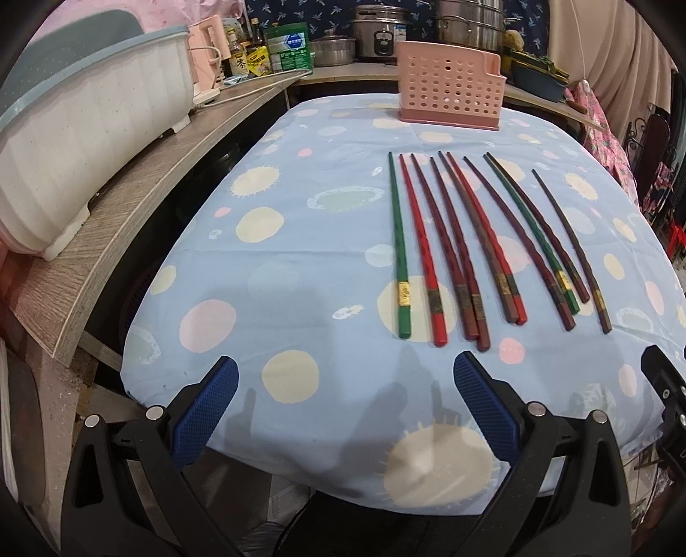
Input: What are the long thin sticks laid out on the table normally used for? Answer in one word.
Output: Eating
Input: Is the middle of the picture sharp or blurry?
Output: Fairly sharp and clear
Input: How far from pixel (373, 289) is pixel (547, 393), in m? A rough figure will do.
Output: 0.14 m.
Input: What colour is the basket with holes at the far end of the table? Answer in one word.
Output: Pink
